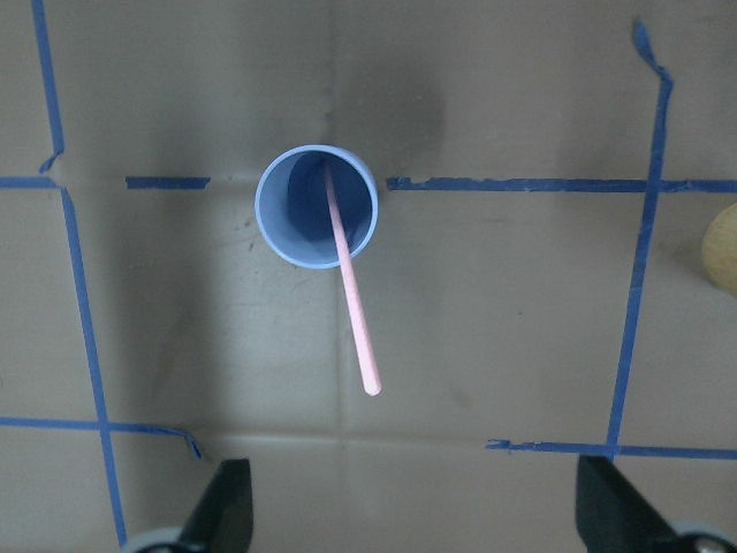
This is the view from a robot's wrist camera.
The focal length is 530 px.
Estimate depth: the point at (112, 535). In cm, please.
56.5

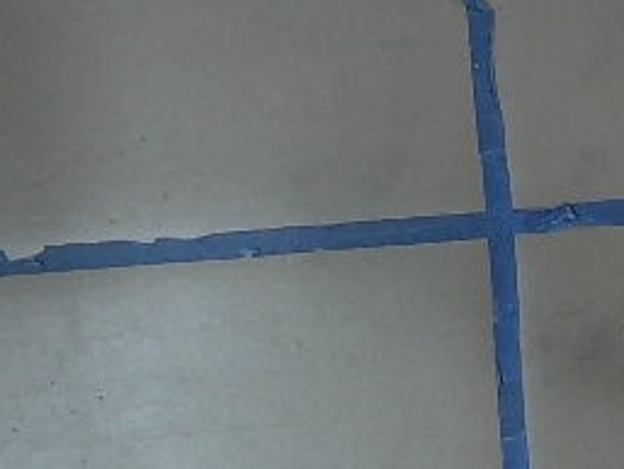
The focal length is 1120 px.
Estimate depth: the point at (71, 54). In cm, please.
43.7

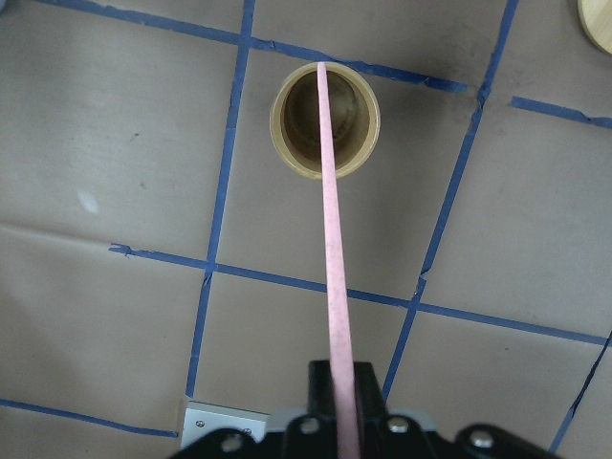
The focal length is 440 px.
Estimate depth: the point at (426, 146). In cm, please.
44.8

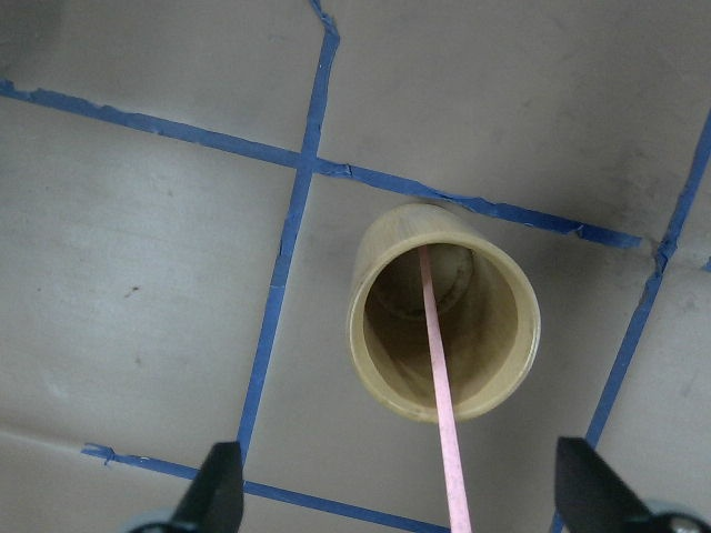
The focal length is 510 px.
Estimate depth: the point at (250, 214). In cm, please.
33.2

